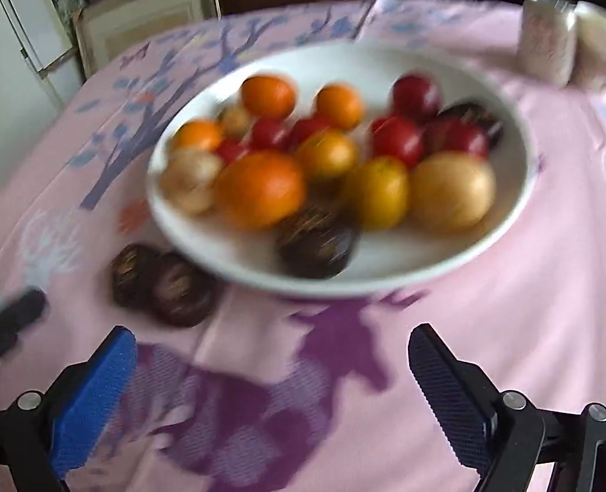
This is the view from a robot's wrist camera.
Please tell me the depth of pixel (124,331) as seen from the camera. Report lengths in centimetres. 10.0 centimetres
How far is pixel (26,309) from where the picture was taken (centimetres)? 11.1 centimetres
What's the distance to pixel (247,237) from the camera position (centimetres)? 19.6 centimetres
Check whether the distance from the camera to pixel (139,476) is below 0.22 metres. Yes
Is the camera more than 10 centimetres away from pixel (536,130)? Yes
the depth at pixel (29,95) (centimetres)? 91.2 centimetres
